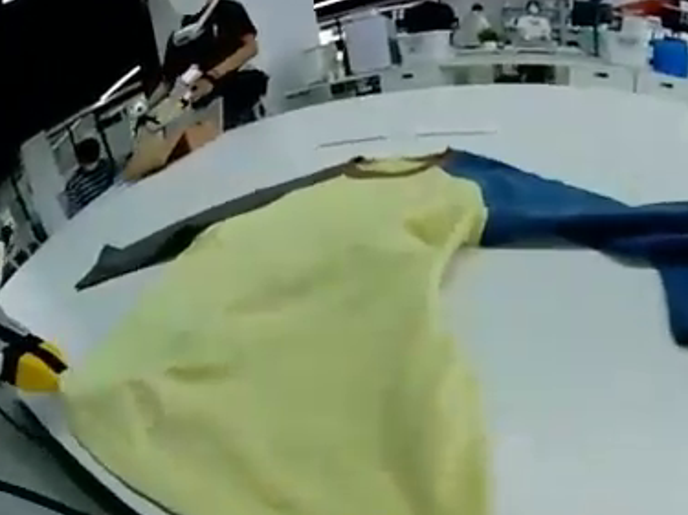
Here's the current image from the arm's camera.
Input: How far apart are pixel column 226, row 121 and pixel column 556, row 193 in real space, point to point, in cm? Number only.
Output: 157.6
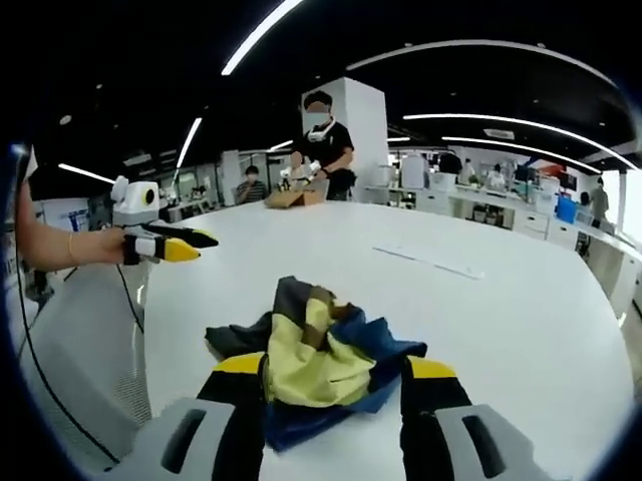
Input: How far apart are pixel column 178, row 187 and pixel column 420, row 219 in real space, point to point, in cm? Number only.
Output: 597.4
